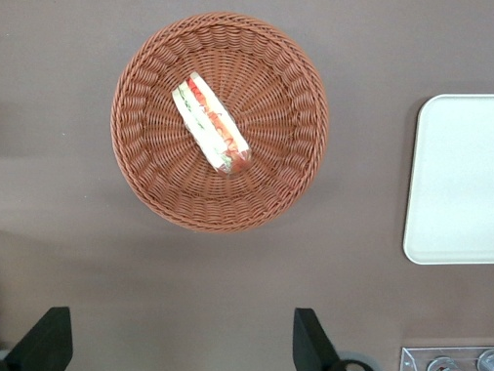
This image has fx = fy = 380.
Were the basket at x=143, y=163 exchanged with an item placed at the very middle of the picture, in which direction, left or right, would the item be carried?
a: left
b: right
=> a: left
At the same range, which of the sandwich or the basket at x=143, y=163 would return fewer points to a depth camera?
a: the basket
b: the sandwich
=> b: the sandwich
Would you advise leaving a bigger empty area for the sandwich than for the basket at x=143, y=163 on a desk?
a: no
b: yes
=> a: no
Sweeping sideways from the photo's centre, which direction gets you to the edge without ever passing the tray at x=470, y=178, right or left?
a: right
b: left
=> b: left
